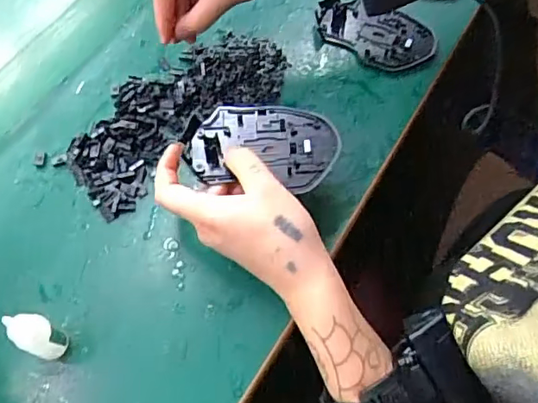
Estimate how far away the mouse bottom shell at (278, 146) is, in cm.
40.2
